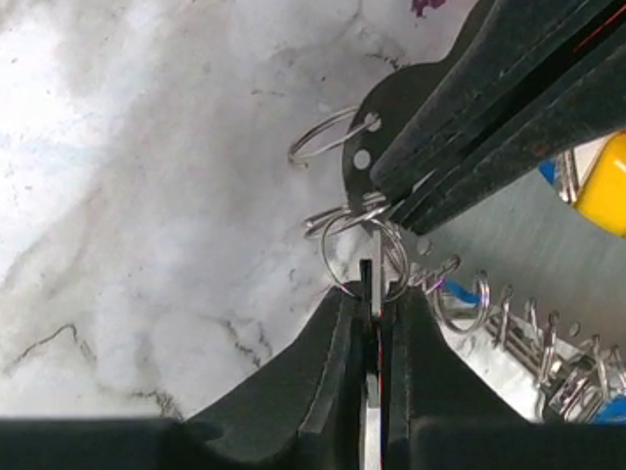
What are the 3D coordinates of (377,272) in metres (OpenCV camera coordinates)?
(0.013, 0.008, 0.138)

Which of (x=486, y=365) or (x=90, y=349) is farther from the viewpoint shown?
(x=486, y=365)

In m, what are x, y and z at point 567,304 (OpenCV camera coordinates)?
(0.067, 0.018, 0.174)

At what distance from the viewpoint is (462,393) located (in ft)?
0.28

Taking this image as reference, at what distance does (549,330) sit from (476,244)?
33 millimetres

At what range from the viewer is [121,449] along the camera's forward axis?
0.112ft

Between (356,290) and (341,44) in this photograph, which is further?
(341,44)

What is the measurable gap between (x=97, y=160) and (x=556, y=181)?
122 millimetres

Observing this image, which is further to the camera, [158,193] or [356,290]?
[158,193]

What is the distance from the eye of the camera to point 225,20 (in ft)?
0.54

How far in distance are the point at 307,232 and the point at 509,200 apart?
0.169 feet

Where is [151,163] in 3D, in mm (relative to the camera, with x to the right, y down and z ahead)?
(-37, -17, 167)

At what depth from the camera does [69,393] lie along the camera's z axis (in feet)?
0.57

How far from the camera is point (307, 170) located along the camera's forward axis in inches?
6.91

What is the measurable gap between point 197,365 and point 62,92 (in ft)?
0.24

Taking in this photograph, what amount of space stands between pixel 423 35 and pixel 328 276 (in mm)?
67

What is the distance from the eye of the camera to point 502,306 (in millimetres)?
170

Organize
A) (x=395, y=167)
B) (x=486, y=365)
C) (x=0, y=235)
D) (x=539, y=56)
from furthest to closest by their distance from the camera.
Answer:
1. (x=486, y=365)
2. (x=0, y=235)
3. (x=395, y=167)
4. (x=539, y=56)

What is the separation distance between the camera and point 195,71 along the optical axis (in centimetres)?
16.5

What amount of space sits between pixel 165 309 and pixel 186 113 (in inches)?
1.88

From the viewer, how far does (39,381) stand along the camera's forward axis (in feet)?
0.56

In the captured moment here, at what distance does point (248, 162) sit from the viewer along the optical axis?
17.2 cm

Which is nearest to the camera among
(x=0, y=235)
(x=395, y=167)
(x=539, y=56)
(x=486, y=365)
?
(x=539, y=56)
